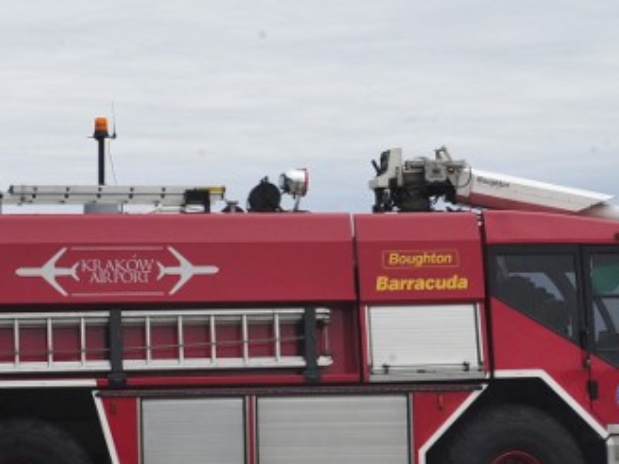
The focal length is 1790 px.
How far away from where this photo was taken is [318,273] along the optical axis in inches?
592

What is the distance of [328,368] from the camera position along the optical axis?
15.1 m

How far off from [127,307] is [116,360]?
0.45m

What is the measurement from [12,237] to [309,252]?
2.48 m

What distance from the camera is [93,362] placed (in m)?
14.6

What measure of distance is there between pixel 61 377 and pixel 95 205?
1.55 m

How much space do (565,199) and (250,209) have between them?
2.87 meters

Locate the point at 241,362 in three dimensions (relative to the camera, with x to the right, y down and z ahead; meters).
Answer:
(-0.57, 1.09, 14.88)

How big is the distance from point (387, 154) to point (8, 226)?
368cm

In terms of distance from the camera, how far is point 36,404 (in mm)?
14700

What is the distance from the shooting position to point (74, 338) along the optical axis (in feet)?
48.0

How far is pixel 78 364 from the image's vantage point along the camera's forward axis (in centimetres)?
1459

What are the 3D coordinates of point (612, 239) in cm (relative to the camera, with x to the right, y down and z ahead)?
(269, 7, 1598)

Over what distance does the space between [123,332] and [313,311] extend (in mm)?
1603

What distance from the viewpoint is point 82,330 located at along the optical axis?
14644mm

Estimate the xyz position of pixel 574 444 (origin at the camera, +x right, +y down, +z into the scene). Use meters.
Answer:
(2.26, 1.81, 15.31)

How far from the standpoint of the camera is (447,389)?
15.2 metres

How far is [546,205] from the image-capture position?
53.0 ft
